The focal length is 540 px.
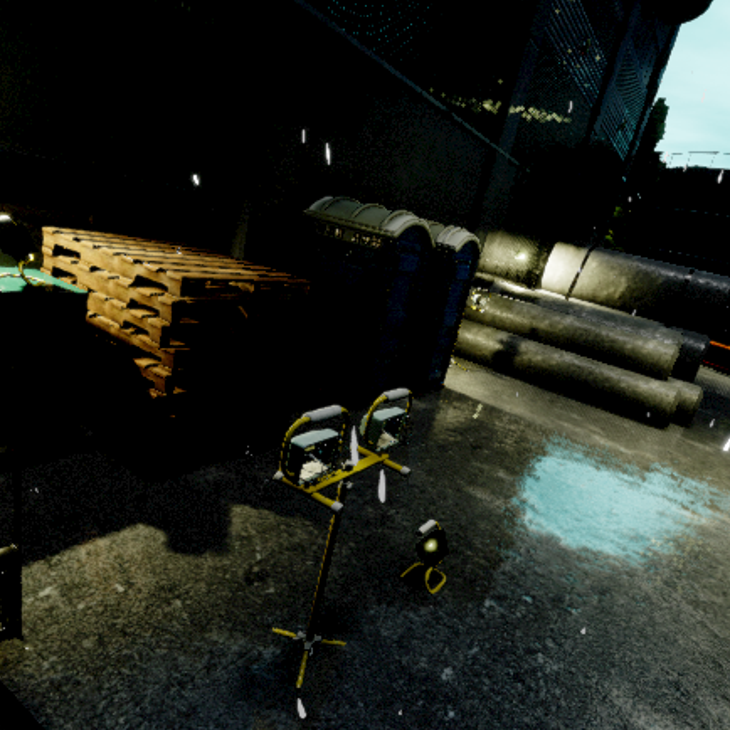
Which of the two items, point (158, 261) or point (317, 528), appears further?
point (158, 261)

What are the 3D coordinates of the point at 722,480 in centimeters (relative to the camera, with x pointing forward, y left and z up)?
(908, -641, -208)

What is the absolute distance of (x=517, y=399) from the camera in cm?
1138

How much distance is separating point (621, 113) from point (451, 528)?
23.7m

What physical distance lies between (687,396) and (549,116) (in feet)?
30.8

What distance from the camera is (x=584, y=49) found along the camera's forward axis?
16.7 meters

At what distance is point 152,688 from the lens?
297cm

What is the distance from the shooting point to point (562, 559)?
531 centimetres

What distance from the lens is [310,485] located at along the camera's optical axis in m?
2.70

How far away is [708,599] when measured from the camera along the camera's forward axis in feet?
16.8

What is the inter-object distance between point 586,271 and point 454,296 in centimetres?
968

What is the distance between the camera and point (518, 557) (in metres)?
5.17

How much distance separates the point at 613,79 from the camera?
20089 mm

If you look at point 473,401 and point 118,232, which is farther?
point 473,401

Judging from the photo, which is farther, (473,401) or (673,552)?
(473,401)

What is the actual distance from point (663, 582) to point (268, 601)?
415 centimetres

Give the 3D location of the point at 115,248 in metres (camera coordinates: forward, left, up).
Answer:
(5.55, 2.39, 1.08)

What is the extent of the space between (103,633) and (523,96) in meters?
14.9

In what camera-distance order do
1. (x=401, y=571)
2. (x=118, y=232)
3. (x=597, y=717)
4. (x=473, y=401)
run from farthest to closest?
1. (x=473, y=401)
2. (x=118, y=232)
3. (x=401, y=571)
4. (x=597, y=717)

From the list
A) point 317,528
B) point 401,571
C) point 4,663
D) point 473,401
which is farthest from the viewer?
point 473,401

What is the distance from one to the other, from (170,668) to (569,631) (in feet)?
10.2

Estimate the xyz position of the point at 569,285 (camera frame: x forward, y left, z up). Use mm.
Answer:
(18177, -6915, 2564)

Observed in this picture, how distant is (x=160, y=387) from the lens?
503cm
